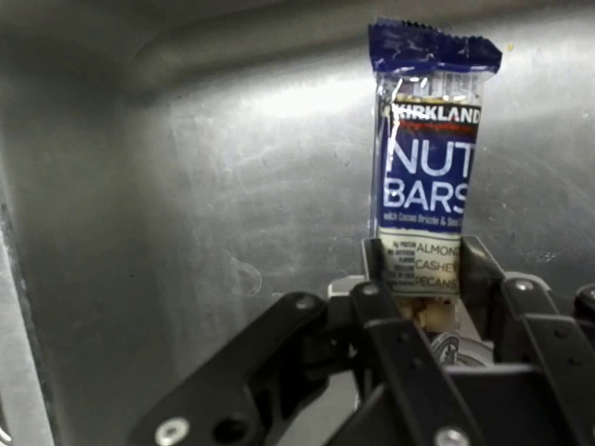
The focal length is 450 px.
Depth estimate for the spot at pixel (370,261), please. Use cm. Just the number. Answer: 14.9
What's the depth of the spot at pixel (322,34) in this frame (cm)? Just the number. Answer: 27.9
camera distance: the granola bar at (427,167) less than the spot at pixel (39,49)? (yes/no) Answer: yes
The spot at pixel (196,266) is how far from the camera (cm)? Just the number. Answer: 32.7
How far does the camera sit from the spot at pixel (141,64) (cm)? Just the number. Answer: 28.7
